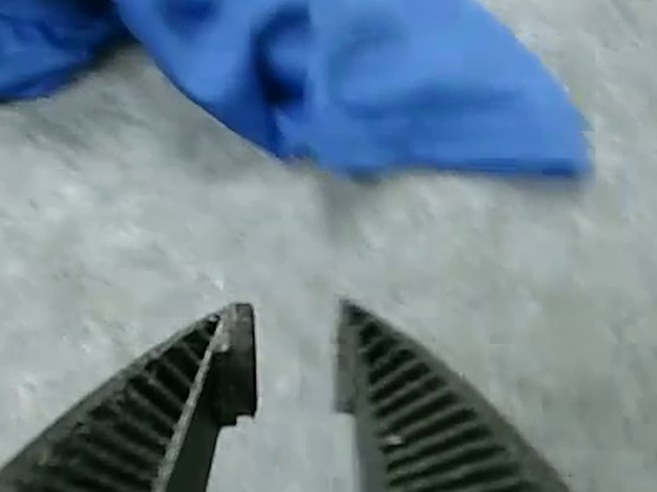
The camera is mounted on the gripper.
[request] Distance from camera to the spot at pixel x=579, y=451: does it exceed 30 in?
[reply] nope
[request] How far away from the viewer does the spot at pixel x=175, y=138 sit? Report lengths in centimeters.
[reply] roughly 30.2 cm
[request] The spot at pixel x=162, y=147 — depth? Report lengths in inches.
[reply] roughly 11.9 in
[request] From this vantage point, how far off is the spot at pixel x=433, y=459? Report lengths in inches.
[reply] roughly 3.8 in
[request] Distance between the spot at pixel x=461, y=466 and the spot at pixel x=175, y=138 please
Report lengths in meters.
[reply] roughly 0.232 m
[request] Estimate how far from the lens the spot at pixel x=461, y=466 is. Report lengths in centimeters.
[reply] roughly 9.5 cm
